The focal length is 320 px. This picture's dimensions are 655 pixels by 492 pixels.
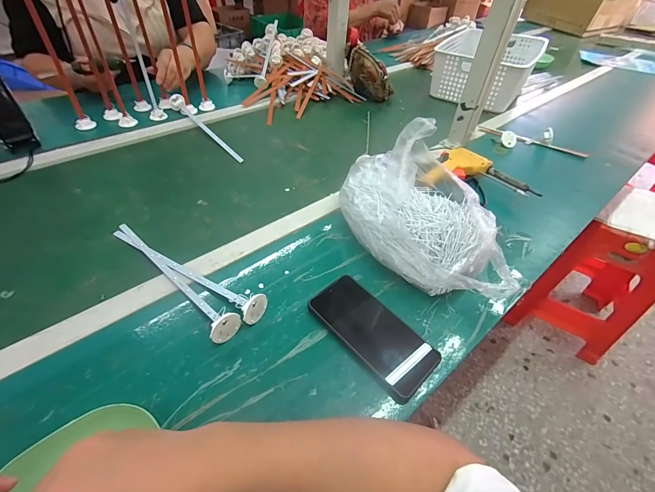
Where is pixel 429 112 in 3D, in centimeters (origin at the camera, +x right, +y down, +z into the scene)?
(29.7, -38.7, 94.0)

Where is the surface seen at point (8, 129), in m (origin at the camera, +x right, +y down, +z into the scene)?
(-0.607, -0.221, 0.618)

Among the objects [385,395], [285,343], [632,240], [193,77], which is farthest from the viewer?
[632,240]

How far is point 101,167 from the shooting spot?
663 millimetres

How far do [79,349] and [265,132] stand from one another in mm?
585

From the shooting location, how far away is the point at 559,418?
1078 mm

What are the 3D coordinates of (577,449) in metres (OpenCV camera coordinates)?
(0.784, 0.635, 1.016)

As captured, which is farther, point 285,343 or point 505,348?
point 505,348

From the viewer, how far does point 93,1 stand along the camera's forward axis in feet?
2.820

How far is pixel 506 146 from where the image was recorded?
2.558 ft

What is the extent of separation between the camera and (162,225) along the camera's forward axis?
545 mm

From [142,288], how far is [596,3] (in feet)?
8.018

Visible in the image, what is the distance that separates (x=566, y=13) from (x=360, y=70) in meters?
1.704

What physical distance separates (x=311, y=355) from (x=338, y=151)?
0.506m

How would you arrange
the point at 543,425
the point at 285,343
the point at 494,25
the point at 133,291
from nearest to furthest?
the point at 285,343 < the point at 133,291 < the point at 494,25 < the point at 543,425

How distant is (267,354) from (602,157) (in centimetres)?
89.5

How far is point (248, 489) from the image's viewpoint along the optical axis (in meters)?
0.237

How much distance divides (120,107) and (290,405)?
78.0 cm

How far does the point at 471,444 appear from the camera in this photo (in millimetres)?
1011

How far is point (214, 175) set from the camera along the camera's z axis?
650mm

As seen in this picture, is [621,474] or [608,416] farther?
[608,416]

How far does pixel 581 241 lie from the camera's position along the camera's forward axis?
3.409ft

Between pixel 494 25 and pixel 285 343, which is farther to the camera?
pixel 494 25
